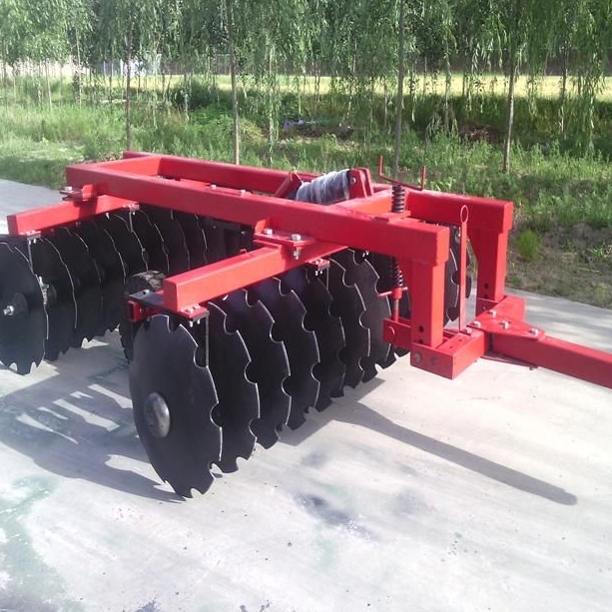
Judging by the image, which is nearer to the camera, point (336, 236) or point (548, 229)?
point (336, 236)

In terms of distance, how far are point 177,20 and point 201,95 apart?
25.4 ft

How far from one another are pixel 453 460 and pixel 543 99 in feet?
35.4

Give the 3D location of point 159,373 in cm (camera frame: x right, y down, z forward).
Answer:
(-54, 25, 263)

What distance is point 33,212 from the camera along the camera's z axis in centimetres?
355

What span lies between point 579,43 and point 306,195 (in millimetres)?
3823

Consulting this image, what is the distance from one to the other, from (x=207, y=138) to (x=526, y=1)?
588 centimetres

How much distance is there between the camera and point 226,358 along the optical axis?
265cm

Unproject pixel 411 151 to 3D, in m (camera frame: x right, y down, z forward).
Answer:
(1.37, -2.01, 9.19)

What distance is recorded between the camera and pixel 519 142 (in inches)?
365

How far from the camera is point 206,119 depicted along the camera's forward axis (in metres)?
14.7

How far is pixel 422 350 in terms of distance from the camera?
2.62 m

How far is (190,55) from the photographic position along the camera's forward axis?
1213 centimetres

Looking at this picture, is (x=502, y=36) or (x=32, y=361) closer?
(x=32, y=361)

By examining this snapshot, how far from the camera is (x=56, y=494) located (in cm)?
278

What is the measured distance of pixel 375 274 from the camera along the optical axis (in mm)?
3295

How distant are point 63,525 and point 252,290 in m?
1.11

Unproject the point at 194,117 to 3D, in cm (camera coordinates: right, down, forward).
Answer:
(-234, -395, 1484)

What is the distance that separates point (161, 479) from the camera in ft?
9.35

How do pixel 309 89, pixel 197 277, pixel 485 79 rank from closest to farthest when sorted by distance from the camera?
pixel 197 277 < pixel 485 79 < pixel 309 89

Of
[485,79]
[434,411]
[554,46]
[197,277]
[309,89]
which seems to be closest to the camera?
[197,277]

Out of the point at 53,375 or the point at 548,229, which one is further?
the point at 548,229

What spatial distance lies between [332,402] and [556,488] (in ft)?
3.65
